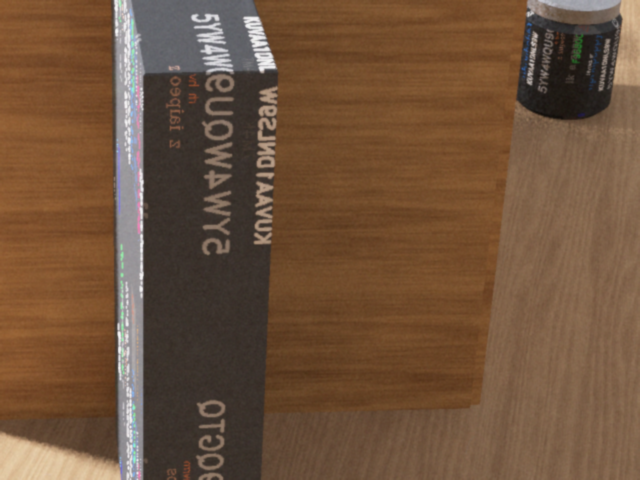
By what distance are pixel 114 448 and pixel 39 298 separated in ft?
0.31

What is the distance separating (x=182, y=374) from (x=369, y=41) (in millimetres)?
242

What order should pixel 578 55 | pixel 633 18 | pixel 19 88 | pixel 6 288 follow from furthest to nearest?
pixel 633 18 → pixel 578 55 → pixel 6 288 → pixel 19 88

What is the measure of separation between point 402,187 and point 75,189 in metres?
0.17

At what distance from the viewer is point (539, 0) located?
1.33 meters

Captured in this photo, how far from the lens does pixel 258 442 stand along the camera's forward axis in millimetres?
764

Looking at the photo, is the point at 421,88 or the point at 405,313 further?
the point at 405,313

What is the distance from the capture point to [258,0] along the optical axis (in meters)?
0.88

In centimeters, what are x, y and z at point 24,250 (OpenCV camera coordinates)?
(-15.9, 0.6, 94.2)

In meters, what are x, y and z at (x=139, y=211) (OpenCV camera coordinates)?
(-0.074, -0.012, 0.716)

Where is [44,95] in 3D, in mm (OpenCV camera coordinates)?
(-141, -74, 896)

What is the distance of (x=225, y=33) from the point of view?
702mm

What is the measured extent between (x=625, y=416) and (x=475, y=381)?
3.59 inches

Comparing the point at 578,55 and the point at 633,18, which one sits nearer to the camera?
the point at 578,55

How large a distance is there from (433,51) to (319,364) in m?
0.20

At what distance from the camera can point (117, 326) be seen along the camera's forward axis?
0.92 m

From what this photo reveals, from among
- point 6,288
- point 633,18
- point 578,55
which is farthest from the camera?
point 633,18

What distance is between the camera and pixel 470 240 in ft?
3.18

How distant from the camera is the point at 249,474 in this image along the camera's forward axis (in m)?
0.77

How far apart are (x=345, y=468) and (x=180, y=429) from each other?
0.24 metres

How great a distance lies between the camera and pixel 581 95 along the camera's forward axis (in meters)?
1.35

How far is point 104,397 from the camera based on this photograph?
996 mm

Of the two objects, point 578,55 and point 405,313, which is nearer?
point 405,313
